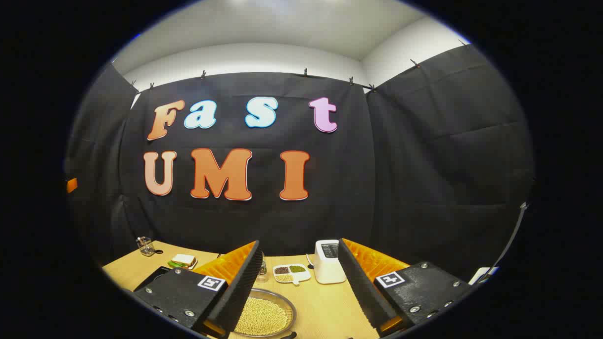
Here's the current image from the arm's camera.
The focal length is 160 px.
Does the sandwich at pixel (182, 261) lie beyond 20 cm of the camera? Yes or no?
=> yes
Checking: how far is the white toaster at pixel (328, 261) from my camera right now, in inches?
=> 17.8 in
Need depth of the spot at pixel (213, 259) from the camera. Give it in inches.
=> 22.7 in
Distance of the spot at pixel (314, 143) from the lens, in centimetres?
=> 90.9 cm
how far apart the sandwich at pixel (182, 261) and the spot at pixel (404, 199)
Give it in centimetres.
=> 115.9 cm
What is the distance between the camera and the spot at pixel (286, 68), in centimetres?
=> 162.2 cm
